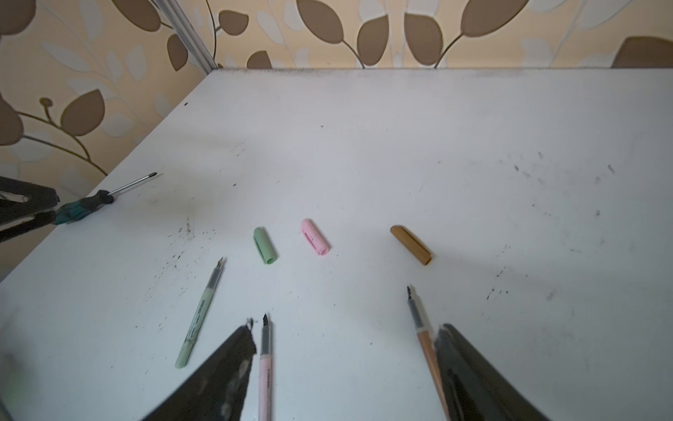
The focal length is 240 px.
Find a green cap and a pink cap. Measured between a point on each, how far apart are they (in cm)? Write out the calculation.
Green cap: at (263, 243), depth: about 32.9 cm
Pink cap: at (321, 247), depth: about 30.3 cm
Offset in the image plane: about 8.4 cm
Depth offset = 32.9 - 30.3 = 2.6 cm
Total distance = sqrt(offset in the image plane^2 + depth offset^2) = sqrt(8.4^2 + 2.6^2) = 8.8 cm
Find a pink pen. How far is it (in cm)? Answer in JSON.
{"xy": [265, 355], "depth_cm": 25.5}
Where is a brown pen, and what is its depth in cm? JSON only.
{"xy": [421, 331], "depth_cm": 23.4}
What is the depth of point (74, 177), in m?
0.537
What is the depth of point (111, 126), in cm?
57.6
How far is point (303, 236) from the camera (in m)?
0.331
